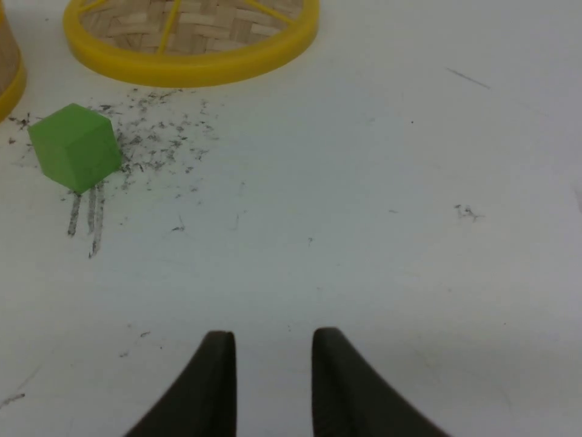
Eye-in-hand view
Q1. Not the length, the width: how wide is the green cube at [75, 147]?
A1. 5.1 cm

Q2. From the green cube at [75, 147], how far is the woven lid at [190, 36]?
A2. 16.3 cm

